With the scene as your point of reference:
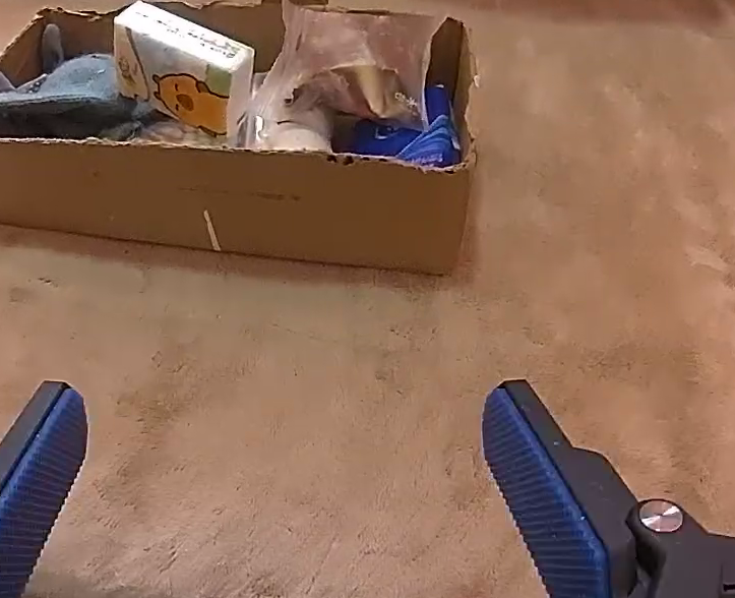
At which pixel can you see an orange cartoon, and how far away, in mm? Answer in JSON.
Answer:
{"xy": [194, 101], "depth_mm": 259}

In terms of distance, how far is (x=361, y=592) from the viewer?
0.719 ft

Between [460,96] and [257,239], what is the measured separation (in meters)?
0.119

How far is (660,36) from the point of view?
42.4cm

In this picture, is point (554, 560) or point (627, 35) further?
point (627, 35)

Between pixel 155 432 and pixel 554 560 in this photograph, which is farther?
pixel 155 432

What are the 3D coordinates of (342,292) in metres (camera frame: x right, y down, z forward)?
(-0.011, -0.003, 0.282)

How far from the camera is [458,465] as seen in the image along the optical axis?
23.9cm

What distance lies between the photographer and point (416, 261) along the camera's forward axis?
0.280 meters

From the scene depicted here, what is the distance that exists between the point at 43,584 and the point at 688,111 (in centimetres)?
44.7

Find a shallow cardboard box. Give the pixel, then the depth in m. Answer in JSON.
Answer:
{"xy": [224, 196], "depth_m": 0.255}

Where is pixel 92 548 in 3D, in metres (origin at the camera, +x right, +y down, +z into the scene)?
(-0.108, 0.105, 0.224)

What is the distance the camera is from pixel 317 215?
0.851ft

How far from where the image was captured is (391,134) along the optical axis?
0.290 m

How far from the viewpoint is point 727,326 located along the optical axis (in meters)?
0.266

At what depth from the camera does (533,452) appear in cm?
10.3

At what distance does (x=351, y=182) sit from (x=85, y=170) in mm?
117

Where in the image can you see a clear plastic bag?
[356, 62]

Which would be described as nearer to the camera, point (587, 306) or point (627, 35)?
point (587, 306)

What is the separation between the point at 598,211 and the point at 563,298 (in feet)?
0.205
